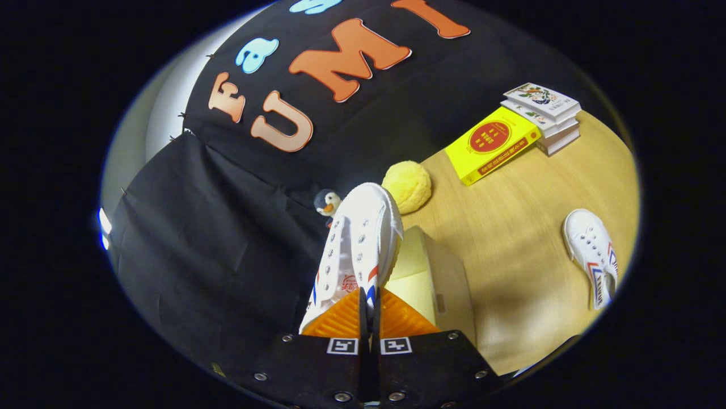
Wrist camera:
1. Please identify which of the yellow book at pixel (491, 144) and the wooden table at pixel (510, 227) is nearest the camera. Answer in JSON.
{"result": "wooden table"}
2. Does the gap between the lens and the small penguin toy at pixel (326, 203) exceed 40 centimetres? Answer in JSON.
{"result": true}
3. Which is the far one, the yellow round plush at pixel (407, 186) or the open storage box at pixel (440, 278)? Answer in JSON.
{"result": "yellow round plush"}
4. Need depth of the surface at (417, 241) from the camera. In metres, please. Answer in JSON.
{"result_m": 0.275}
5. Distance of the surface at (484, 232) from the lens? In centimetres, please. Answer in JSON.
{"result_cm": 34.0}
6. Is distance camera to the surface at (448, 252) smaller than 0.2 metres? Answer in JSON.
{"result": false}
